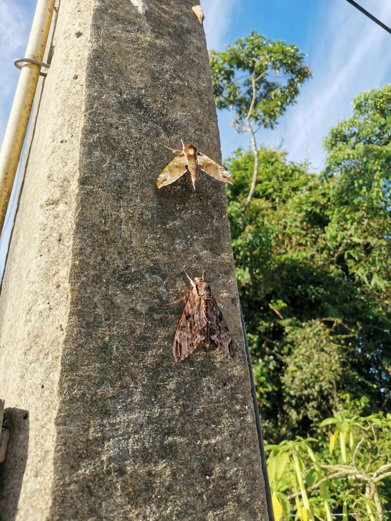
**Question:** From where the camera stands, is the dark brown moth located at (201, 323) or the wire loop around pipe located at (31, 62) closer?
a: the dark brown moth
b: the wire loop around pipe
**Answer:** a: the dark brown moth

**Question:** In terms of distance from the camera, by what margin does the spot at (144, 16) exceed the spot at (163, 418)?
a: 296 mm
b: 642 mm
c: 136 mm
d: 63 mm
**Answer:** c: 136 mm

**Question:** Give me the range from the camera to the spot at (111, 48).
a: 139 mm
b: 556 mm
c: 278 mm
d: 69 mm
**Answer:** b: 556 mm

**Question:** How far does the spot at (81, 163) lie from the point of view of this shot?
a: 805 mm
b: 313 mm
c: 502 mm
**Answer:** c: 502 mm

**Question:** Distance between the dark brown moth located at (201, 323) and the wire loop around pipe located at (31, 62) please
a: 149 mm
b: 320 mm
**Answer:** b: 320 mm

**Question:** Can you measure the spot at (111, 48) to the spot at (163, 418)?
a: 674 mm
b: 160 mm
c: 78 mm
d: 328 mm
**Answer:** d: 328 mm

